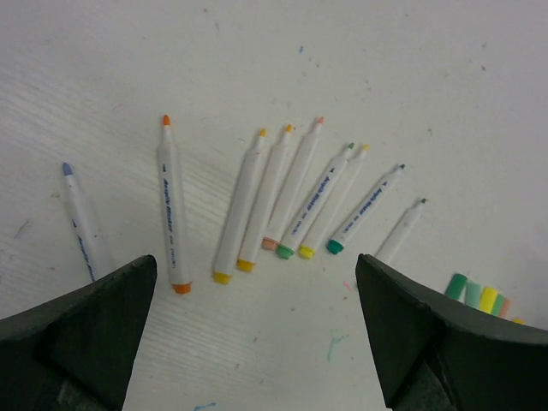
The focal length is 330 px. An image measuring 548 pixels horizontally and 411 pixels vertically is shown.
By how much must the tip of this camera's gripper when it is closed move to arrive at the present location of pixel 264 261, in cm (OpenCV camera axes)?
(-0.3, 1.5, 9.7)

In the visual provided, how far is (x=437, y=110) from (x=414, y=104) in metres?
0.035

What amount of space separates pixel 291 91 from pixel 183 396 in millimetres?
230

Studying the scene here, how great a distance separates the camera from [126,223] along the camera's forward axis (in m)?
0.202

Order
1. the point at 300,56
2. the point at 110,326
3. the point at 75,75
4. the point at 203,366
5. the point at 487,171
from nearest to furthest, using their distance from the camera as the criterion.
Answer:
the point at 110,326 < the point at 75,75 < the point at 203,366 < the point at 300,56 < the point at 487,171

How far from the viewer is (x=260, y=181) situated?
241 mm

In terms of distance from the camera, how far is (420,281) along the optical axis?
0.323 metres

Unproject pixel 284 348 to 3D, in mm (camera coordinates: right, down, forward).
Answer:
(4, 106, 252)

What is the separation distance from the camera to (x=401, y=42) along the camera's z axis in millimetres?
319

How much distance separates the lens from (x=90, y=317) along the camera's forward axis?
0.306 feet

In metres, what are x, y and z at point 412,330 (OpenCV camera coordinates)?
(0.038, 0.035, 0.094)

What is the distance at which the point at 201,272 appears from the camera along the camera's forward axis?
0.732 ft

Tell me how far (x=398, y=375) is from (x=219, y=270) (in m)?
0.143

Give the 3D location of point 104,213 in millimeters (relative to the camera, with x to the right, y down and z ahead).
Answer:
(-104, 3, 197)

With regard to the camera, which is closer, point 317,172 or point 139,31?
point 139,31

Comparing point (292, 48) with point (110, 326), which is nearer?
point (110, 326)

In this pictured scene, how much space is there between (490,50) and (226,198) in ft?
1.223

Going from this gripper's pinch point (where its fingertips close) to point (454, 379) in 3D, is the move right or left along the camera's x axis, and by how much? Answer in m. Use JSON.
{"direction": "right", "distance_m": 0.047}

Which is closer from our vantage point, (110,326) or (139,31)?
(110,326)

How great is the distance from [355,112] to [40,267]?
25.3 cm

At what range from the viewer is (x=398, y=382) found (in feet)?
0.342

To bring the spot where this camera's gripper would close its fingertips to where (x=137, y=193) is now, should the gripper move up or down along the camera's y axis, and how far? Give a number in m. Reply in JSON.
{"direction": "up", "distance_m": 0.033}

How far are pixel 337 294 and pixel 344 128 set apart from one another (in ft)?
0.455

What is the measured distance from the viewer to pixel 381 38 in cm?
30.6

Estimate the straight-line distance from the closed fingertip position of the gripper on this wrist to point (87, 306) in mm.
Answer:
72

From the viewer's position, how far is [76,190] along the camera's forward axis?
19.0cm

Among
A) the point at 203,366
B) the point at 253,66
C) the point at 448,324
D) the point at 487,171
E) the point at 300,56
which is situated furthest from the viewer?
the point at 487,171
